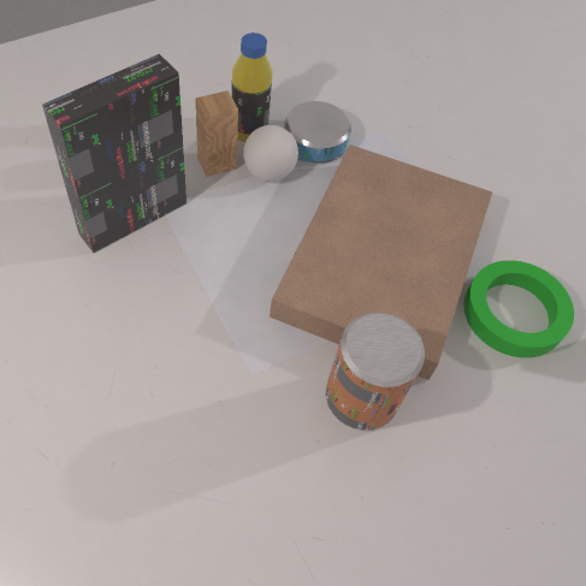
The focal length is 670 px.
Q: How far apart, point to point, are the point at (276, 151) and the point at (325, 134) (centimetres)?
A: 8.8cm
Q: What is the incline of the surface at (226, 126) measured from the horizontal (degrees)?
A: 90 degrees
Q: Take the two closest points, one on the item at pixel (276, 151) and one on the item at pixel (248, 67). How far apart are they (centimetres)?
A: 2.1cm
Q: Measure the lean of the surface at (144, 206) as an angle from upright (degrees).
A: 0 degrees
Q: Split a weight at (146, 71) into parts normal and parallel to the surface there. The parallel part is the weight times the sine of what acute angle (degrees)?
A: 0 degrees
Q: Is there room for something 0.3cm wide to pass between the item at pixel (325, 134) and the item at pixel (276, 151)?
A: yes
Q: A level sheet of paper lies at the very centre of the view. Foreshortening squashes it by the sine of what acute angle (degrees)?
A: 57 degrees
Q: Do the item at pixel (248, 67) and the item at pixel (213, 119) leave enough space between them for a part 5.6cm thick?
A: no
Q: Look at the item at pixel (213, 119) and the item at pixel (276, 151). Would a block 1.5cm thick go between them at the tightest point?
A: no
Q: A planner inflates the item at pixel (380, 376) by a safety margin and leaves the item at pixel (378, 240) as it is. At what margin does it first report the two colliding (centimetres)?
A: 1.0cm
